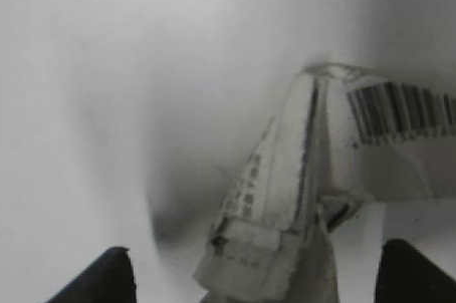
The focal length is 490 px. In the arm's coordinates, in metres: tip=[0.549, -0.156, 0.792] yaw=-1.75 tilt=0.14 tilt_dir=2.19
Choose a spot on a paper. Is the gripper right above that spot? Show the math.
Paper: at (358, 138)
Spot straight below the gripper: (256, 279)
Error right in the image: about 0.024 m
Error up in the image: about 0.030 m
Image right, in the arm's axes = (cos(yaw), sin(yaw)) = (cos(-1.75), sin(-1.75)) = (-0.178, -0.984)
Image up, in the arm's axes = (-sin(yaw), cos(yaw)) = (0.984, -0.178)
Move = error right * image right + error up * image up = 0.024 * (-0.178, -0.984) + 0.030 * (0.984, -0.178) = (0.025, -0.029) m
New position = tip + move = (0.549, -0.156) + (0.025, -0.029) = (0.574, -0.185) m
Length of the move = sqrt(0.025^2 + (-0.029)^2) = 0.038 m
Lined up (within 0.02 m)? 0.038 >= 0.02, so no
